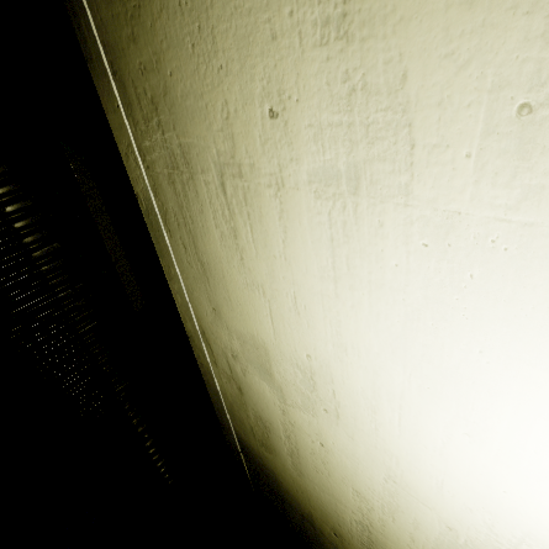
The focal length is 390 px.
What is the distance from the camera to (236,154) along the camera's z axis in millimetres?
2189

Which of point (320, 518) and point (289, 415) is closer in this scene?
point (289, 415)

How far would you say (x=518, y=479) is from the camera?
1831 mm

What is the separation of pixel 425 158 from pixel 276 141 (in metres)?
0.74

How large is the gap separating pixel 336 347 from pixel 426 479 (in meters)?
1.00

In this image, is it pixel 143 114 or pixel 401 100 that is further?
pixel 143 114

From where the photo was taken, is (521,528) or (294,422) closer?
(521,528)

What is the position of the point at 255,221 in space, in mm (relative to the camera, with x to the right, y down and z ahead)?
(-108, -301, 2338)

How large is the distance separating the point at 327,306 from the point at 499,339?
35.4 inches

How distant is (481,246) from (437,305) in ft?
1.15

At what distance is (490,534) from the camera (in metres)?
2.16

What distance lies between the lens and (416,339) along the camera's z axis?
1887mm

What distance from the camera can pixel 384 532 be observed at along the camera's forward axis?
3061mm

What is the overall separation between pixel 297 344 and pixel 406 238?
1222 mm

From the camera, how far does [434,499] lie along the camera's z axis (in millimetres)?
2372

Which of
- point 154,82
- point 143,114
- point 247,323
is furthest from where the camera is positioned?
point 247,323

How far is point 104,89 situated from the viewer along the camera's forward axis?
9.27 ft

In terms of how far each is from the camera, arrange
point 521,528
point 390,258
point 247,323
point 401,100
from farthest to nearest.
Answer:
point 247,323, point 521,528, point 390,258, point 401,100

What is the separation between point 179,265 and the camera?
336 cm

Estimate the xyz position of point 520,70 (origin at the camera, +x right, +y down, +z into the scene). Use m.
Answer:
(0.69, -0.57, 1.17)

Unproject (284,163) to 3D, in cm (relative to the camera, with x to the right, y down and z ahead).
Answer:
(5, -53, 197)

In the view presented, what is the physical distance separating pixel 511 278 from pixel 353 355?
1042 millimetres

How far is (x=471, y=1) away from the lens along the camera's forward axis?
118 cm
